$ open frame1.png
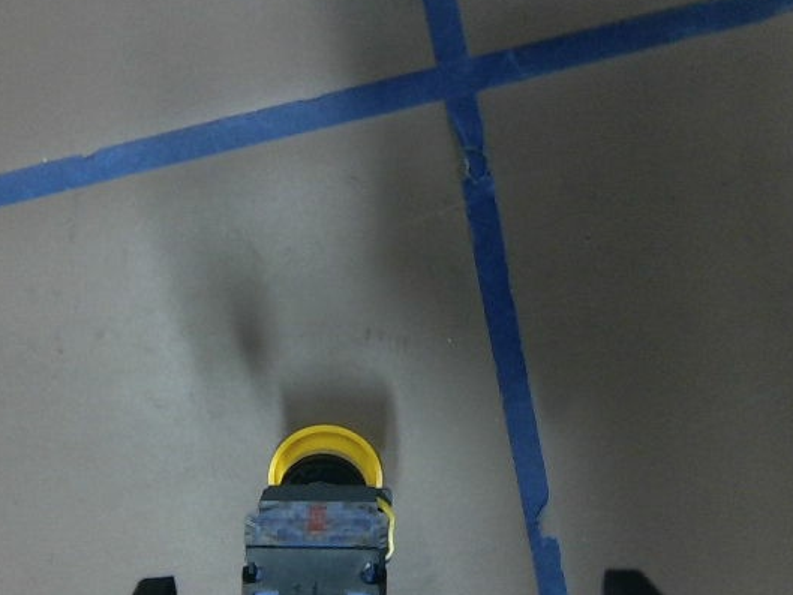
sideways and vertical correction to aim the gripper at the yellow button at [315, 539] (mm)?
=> Left 16 mm, up 6 mm
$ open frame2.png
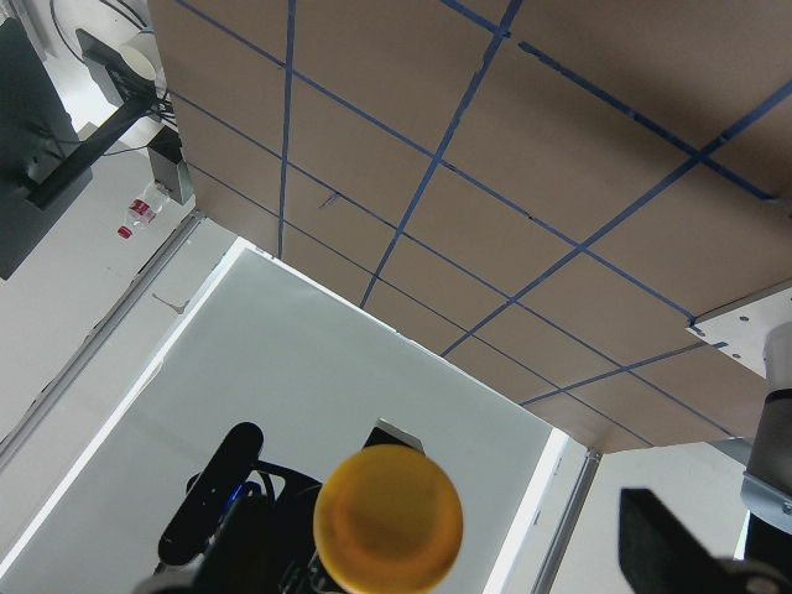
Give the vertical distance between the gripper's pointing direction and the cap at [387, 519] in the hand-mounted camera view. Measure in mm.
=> Down 1 mm
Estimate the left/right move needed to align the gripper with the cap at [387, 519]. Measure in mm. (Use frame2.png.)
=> Left 15 mm
